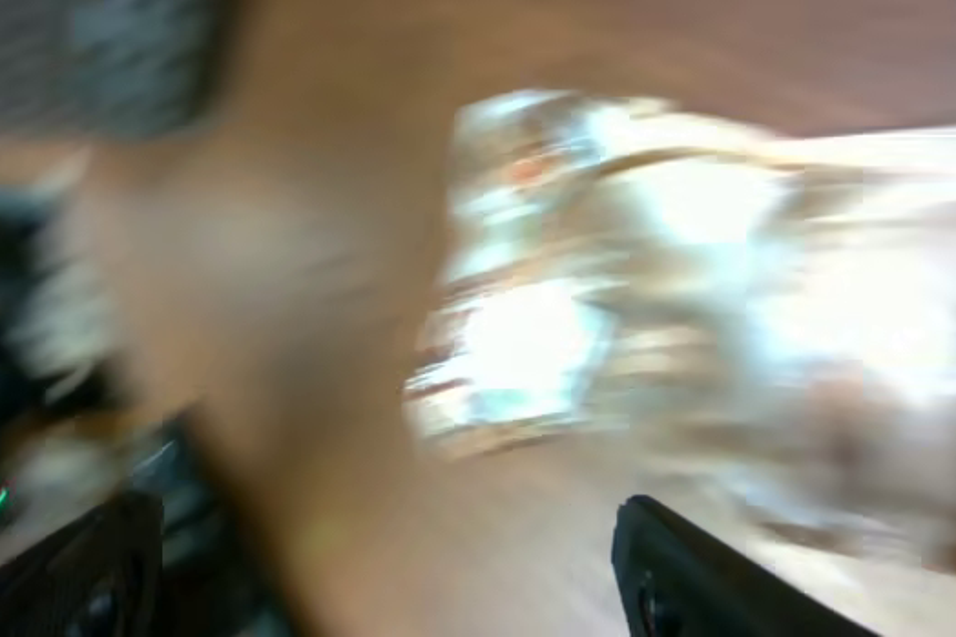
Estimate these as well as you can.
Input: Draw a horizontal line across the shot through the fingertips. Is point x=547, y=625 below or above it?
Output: below
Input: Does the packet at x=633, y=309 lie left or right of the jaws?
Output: right
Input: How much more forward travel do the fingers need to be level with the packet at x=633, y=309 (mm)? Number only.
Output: 134
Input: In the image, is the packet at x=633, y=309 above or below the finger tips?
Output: above
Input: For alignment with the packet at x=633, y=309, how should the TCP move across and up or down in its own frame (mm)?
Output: right: 92, down: 24
